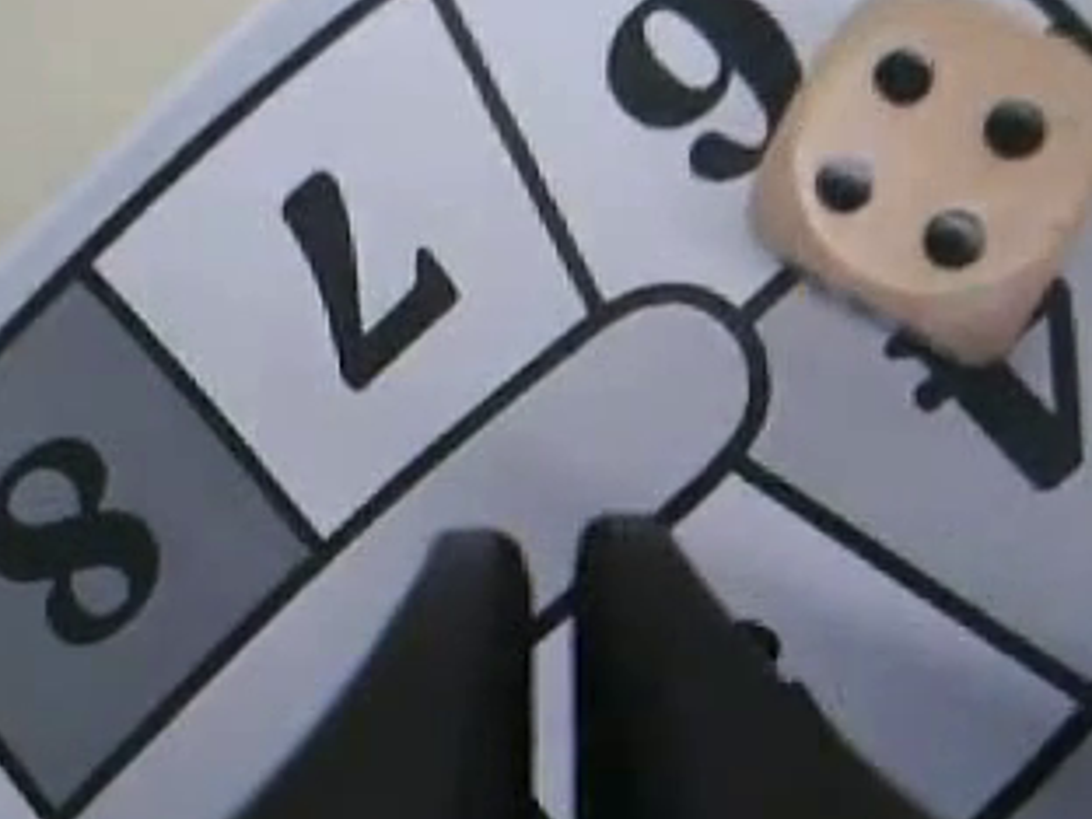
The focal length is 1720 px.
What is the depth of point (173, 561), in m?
0.206
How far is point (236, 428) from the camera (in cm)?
20.6
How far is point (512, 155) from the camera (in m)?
0.201
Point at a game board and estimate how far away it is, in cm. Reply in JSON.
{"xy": [418, 274], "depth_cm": 20.2}
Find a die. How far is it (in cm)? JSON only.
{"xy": [946, 152], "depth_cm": 16.2}
